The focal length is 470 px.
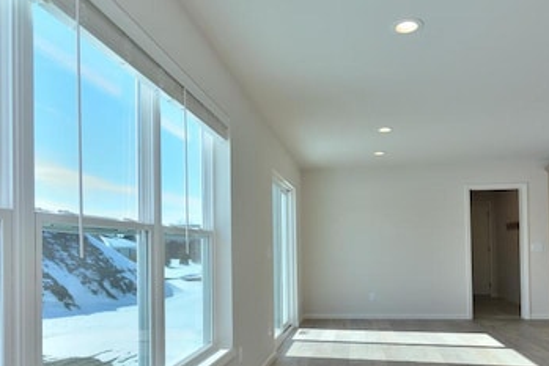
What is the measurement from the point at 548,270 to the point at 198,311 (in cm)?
581

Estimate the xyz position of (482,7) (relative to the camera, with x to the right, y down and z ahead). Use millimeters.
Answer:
(1105, -920, 2519)

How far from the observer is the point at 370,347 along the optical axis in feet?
16.2

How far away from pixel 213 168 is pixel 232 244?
20.9 inches

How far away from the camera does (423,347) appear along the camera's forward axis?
4.88 m

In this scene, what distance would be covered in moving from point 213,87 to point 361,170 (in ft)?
15.2

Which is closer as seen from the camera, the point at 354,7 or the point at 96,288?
the point at 96,288

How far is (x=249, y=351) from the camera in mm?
3605

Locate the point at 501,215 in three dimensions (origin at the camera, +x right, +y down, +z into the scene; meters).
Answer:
(4.60, 0.68, 9.14)

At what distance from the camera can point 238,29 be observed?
2819 mm

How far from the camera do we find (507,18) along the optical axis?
8.62 feet

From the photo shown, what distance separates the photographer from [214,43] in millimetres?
3000

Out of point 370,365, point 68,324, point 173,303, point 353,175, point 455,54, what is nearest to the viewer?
point 68,324

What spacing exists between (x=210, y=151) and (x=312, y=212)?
430cm

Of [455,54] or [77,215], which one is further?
[455,54]

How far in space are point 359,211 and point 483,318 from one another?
249cm

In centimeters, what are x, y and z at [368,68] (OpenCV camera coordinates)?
(67, -79, 334)

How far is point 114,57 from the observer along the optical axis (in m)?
1.82

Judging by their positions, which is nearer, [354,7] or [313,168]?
[354,7]

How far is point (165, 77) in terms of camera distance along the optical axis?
2.24 m

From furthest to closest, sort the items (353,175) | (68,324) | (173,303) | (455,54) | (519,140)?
(353,175) > (519,140) > (455,54) > (173,303) > (68,324)

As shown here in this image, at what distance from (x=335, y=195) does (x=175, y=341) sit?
5146 mm

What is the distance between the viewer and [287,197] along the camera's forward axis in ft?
21.5
